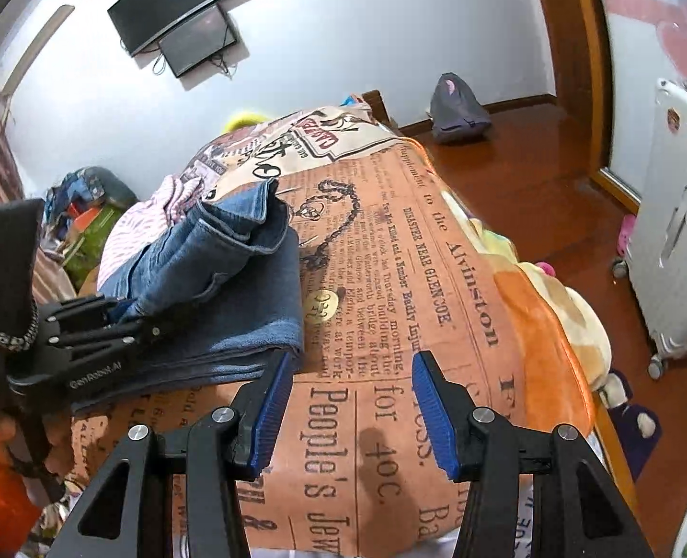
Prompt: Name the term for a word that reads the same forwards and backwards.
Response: A palindrome.

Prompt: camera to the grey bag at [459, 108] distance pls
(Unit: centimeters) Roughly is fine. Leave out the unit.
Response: 132

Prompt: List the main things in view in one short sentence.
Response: There are folded blue jeans on a bed with a newspaper-print cover, black grippers, a pile of clothes, a grey bag on the floor, a pale suitcase and a wall-mounted screen.

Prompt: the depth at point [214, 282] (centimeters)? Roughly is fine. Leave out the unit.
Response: 20

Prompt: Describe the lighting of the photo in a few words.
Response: Bright enough, with soft shadows.

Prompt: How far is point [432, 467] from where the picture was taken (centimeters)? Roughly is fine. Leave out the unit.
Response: 14

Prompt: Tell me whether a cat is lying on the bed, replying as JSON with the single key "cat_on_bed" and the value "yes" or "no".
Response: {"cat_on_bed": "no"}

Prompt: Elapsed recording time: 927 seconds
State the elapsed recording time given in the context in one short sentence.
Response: The elapsed recording time is 927 seconds.

